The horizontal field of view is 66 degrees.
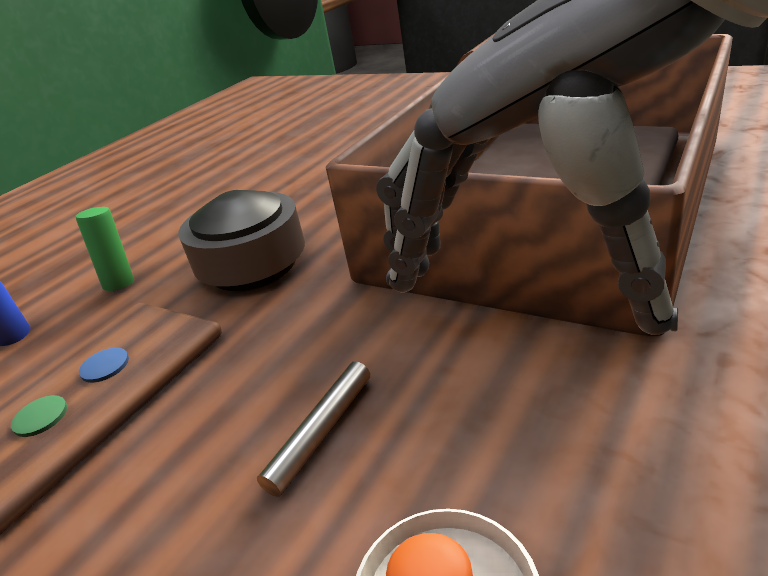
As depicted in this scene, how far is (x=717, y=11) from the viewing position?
0.465ft

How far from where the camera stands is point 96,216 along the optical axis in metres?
0.629

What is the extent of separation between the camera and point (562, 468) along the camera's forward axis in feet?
1.247

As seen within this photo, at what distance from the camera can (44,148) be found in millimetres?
1477

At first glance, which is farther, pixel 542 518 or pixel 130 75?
pixel 130 75

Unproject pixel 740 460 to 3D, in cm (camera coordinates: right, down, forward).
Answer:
(22.2, 10.7, 36.4)

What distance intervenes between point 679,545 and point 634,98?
0.602 meters

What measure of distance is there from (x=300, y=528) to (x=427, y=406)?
0.128 metres

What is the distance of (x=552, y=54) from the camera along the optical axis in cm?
16.2

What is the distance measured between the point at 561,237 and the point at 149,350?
14.63 inches

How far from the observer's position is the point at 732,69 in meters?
0.960

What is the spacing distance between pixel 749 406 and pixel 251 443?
13.88 inches

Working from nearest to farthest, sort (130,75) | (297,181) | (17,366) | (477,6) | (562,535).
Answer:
1. (562,535)
2. (17,366)
3. (297,181)
4. (130,75)
5. (477,6)

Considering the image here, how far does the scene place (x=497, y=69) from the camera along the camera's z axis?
17.2cm

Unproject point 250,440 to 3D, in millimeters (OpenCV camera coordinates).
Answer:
(-101, 116, 445)

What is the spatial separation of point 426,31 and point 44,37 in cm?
278.3

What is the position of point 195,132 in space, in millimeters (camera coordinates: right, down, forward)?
(-371, -306, 1152)

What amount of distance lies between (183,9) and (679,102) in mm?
1542

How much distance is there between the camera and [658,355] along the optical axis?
1.478 feet

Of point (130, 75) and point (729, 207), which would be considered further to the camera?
point (130, 75)

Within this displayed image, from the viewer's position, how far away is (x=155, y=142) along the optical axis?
113.9 centimetres

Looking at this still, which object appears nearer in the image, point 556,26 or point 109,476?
point 556,26

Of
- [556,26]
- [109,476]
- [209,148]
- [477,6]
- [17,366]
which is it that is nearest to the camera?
[556,26]
